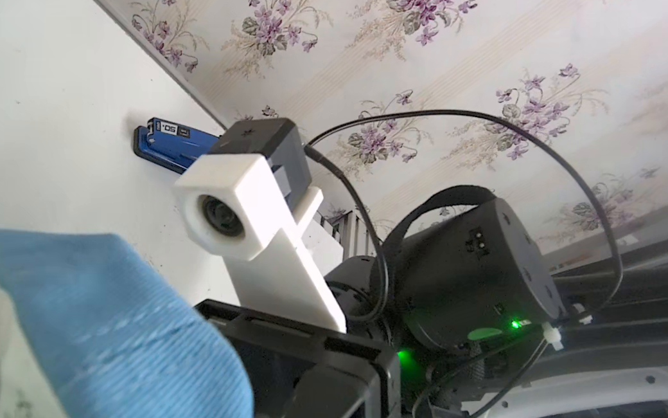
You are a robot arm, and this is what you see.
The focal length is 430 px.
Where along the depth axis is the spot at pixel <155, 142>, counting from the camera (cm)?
Roughly 44.0cm.
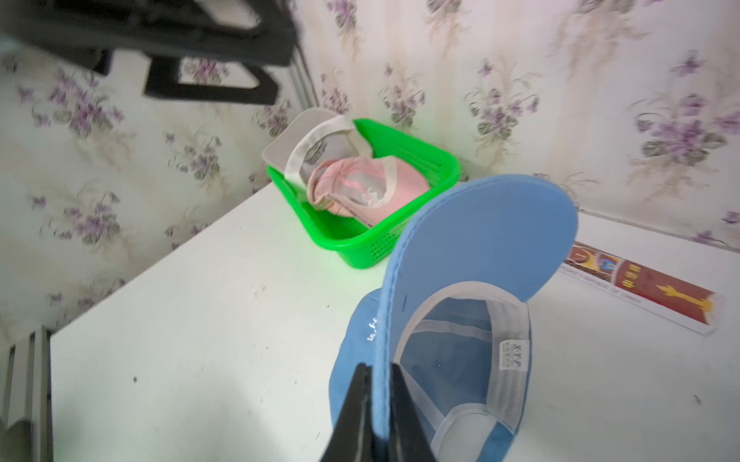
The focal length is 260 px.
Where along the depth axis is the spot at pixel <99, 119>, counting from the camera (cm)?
Roughly 49.0cm.
